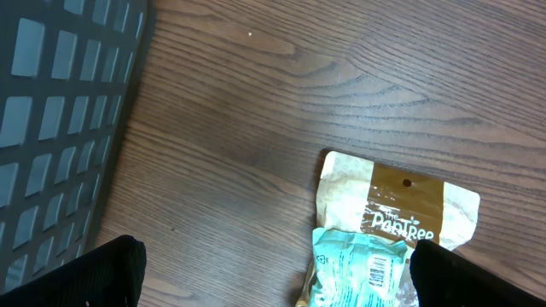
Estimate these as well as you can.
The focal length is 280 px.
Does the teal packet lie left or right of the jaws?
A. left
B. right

B. right

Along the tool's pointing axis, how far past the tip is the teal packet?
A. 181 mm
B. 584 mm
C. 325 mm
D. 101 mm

D. 101 mm

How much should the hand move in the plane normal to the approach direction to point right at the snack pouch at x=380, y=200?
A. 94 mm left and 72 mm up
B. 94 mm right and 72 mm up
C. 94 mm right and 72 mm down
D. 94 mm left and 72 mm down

C. 94 mm right and 72 mm down

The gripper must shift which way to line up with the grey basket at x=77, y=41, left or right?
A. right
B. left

B. left

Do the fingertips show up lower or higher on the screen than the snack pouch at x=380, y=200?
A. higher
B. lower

B. lower

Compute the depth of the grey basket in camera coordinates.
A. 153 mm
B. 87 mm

A. 153 mm

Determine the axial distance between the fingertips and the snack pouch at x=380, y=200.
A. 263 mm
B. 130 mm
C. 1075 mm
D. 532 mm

B. 130 mm

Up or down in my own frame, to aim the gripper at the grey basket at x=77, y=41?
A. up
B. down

A. up

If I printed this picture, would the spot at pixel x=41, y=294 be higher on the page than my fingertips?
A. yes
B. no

B. no

